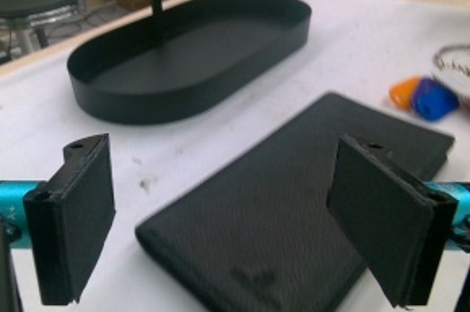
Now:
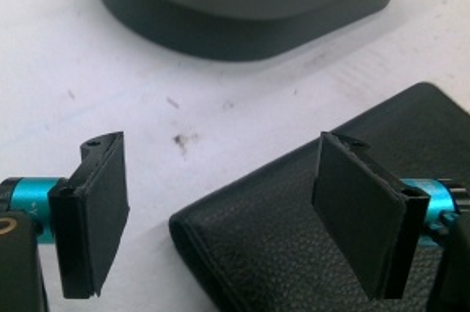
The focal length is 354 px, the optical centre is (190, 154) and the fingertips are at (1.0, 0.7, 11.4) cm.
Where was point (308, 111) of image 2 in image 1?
[241, 139]
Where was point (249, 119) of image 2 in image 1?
[195, 157]
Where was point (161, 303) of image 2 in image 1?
[139, 304]
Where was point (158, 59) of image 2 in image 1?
[124, 134]
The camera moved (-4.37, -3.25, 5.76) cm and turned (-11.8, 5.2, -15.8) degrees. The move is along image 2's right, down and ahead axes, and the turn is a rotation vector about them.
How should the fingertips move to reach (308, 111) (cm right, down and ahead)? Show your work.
Same point in image 1: (241, 139)
Lens distortion: small
With the camera's turn undone = (241, 139) rotated by (11.8, -5.2, 15.8) degrees = (222, 76)
Shift in x = 222 - 308 = -86 px
Pixels from centre = 222 - 190 = 32 px
Depth = (focal length * move right - pixels from centre * move ahead) / shift = (354 * (-4.37) - 32 * 5.76) / (-86) = (-1546.98 - 184.32) / (-86) = -1731.3 / (-86) = 20.1 cm
Right of the camera = (x - centre x) * depth / focal length = (308 - 190) * 20.1 / 354 = 6.7 cm
Down from the camera = (y - centre y) * depth / focal length = (111 - 154) * 20.1 / 354 = -2.4 cm
From the fingertips = (right, down, depth) - fingertips = (6.7, -2.4, 20.1) - (1.0, 0.7, 11.4) = (5.7, -3.1, 8.7) cm
Between the fingers? no
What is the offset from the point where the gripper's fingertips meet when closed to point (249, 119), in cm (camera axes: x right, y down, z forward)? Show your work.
Same point in image 1: (195, 157)
Lens distortion: small
With the camera's turn undone = (195, 157) rotated by (11.8, -5.2, 15.8) degrees = (172, 81)
Shift in x = 172 - 249 = -77 px
Pixels from centre = 172 - 190 = -18 px
Depth = (focal length * move right - pixels from centre * move ahead) / shift = (354 * (-4.37) - (-18) * 5.76) / (-77) = (-1546.98 - (-103.68)) / (-77) = -1443.3 / (-77) = 18.7 cm
Right of the camera = (x - centre x) * depth / focal length = (249 - 190) * 18.7 / 354 = 3.1 cm
Down from the camera = (y - centre y) * depth / focal length = (119 - 154) * 18.7 / 354 = -1.8 cm
From the fingertips = (right, down, depth) - fingertips = (3.1, -1.8, 18.7) - (1.0, 0.7, 11.4) = (2.1, -2.5, 7.3) cm
Between the fingers? no
